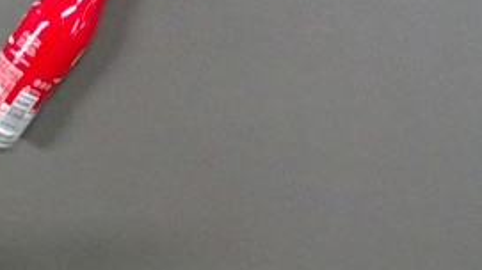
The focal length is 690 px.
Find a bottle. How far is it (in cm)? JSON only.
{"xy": [56, 29], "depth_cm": 51.6}
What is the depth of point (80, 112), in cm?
57.3
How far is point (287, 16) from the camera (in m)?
0.56
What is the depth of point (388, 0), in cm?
56.0
